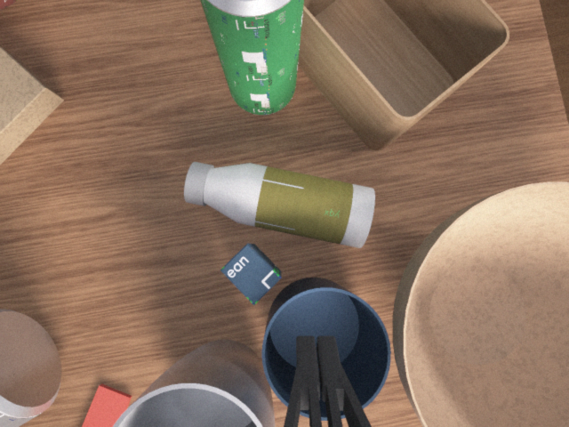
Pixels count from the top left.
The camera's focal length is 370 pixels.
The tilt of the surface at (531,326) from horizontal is 39 degrees.
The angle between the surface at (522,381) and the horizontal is 40 degrees.
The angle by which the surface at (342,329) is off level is 0 degrees.
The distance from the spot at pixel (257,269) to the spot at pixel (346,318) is 9.7 centimeters.
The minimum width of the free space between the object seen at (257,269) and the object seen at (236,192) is 1.2 centimeters.
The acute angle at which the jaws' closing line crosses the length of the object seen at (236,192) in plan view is 12 degrees.
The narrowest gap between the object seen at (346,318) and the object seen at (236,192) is 2.7 centimeters.
